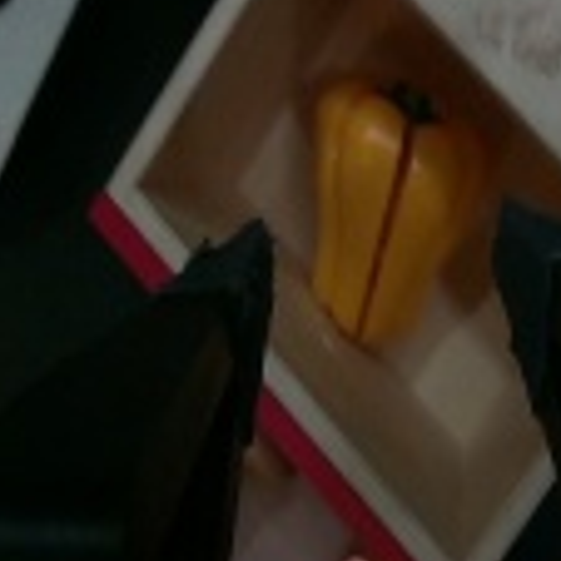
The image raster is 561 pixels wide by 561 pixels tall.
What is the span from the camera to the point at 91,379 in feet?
0.306

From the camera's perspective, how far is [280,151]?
0.924ft

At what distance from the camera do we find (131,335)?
0.340 ft

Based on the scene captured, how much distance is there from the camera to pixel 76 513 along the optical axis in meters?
0.075

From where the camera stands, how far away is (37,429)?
8.5cm

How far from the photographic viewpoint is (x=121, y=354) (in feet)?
0.323

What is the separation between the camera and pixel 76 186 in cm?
30.7

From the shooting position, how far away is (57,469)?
0.259ft
